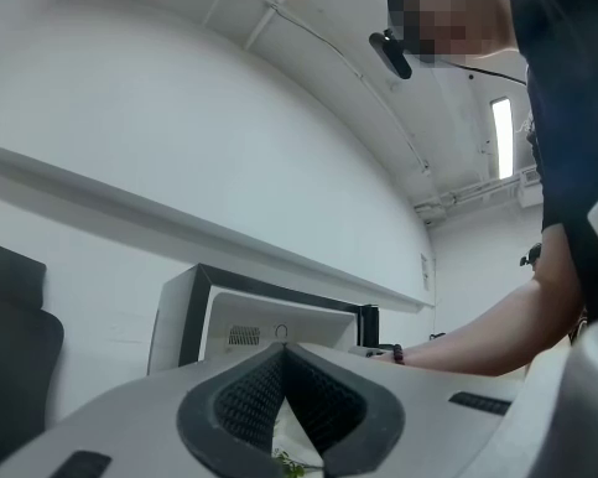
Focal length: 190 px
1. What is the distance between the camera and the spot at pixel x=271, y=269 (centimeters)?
Depth: 98.9 cm.
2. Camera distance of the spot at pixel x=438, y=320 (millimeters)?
Depth: 2494 mm.
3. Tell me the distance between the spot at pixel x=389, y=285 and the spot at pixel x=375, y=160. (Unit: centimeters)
Looks like 155.4 cm.
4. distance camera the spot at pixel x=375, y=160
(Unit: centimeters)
It's roughly 222.7 cm from the lens.
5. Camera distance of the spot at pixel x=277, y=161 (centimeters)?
Around 108.3 cm.
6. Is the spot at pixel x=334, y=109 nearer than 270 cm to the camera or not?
yes
